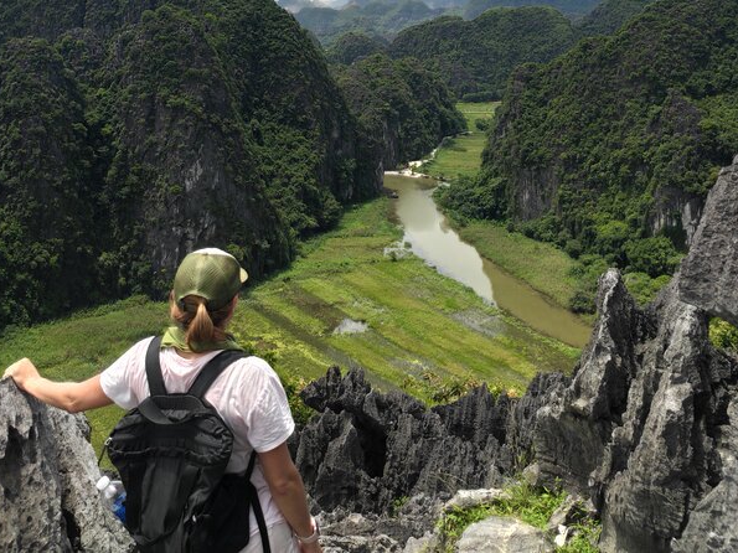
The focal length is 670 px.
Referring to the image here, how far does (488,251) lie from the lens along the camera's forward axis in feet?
180

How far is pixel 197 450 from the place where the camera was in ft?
11.3

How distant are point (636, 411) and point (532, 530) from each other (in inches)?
75.6

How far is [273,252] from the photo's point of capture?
5067 cm

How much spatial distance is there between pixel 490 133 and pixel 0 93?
166ft

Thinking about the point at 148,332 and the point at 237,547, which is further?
the point at 148,332

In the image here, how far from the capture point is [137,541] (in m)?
3.64

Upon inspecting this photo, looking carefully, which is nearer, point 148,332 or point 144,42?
point 148,332

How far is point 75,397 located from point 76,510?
167 cm

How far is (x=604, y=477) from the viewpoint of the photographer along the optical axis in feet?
26.0

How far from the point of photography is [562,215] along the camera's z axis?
57.4 metres

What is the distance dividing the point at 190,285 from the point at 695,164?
51921mm

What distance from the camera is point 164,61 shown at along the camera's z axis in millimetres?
51543

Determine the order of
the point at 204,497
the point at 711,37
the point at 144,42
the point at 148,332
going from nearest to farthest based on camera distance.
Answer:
1. the point at 204,497
2. the point at 148,332
3. the point at 144,42
4. the point at 711,37

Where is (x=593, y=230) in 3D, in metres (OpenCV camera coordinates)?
(17.65, -3.66, 52.58)

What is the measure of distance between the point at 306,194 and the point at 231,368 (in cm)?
5924

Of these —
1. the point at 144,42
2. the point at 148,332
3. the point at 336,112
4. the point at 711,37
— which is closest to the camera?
the point at 148,332

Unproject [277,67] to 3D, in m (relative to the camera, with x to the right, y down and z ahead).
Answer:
(-9.77, -22.24, 70.77)

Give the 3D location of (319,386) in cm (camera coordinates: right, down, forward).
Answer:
(-137, 304, 1841)

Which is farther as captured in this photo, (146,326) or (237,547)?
(146,326)

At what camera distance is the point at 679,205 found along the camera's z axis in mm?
48223

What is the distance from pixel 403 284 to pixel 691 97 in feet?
106

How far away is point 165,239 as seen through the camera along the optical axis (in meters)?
47.9
